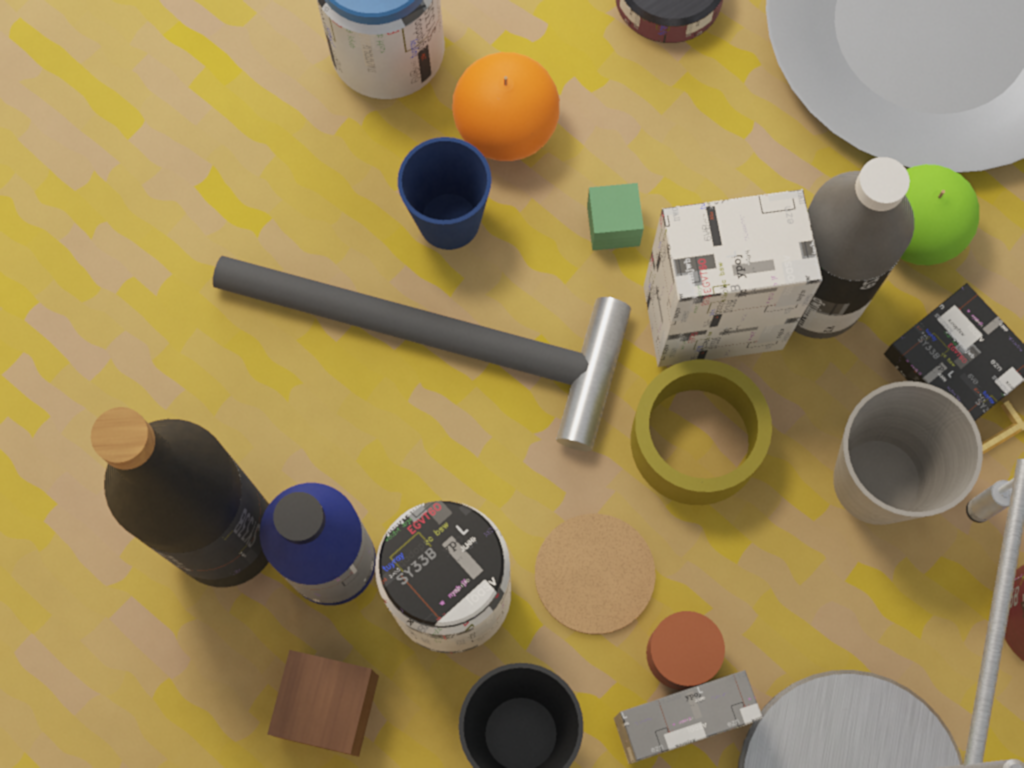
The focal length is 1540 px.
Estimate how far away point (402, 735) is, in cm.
105.9
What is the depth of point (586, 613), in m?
1.076
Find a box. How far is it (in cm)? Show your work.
Location: (687, 717)
Opposite edges: (621, 739), (753, 695)
Span in the image = √((753 - 621)² + (739 - 695)²) = 139 px
Physical span ≈ 9.0 cm
Distance = focal length · physical span / span in the image = 1540 · 9.0 / 139 = 99.7 cm
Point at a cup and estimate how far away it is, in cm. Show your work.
Location: (521, 719)
Opposite edges: (460, 715), (582, 715)
Span in the image = 582 - 460 = 122 px
Physical span ≈ 7.7 cm
Distance = focal length · physical span / span in the image = 1540 · 7.7 / 122 = 97.2 cm
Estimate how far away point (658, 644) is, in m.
1.035
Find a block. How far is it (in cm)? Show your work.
Location: (615, 216)
Opposite edges: (612, 185), (618, 247)
Span in the image = √((618 - 612)² + (247 - 185)²) = 62 px
Physical span ≈ 4.7 cm
Distance = focal length · physical span / span in the image = 1540 · 4.7 / 62 = 116.7 cm
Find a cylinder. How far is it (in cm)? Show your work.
Location: (685, 650)
Opposite edges: (657, 678), (713, 622)
Span in the image = √((713 - 657)² + (678 - 622)²) = 79 px
Physical span ≈ 5.4 cm
Distance = focal length · physical span / span in the image = 1540 · 5.4 / 79 = 105.3 cm
